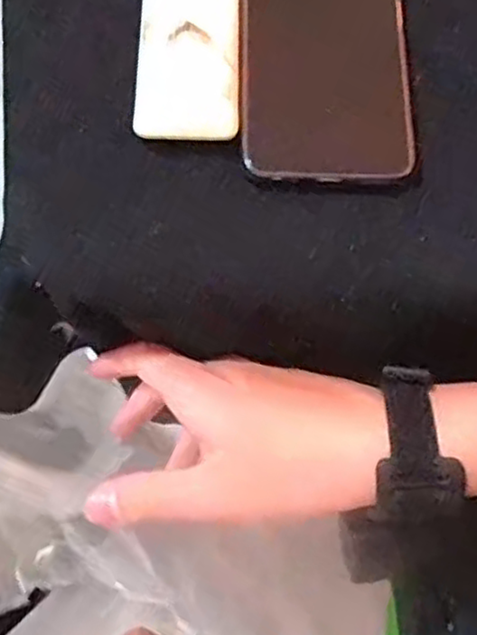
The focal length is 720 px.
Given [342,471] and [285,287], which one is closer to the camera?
[342,471]

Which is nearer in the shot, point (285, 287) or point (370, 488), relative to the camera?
point (370, 488)

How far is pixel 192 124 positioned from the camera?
31.3cm

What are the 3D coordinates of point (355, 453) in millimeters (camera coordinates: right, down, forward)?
(49, 56, 306)

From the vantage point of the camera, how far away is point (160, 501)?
319 mm

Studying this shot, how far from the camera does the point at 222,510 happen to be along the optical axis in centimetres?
30.6

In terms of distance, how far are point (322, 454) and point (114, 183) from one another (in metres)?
0.15

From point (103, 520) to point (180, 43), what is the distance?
214 millimetres

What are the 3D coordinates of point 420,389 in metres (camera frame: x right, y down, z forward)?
(0.081, 0.032, 0.326)

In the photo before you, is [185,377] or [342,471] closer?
[342,471]

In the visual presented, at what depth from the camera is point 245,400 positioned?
1.069 feet

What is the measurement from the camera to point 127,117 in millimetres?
318

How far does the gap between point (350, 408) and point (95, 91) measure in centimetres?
18.4

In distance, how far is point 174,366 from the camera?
13.56 inches

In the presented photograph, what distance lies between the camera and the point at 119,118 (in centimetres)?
31.8

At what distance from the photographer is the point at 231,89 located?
1.029 ft

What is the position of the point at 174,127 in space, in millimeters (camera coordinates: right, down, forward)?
(-28, -84, 313)

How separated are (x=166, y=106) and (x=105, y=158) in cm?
3.6

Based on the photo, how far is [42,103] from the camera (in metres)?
0.33
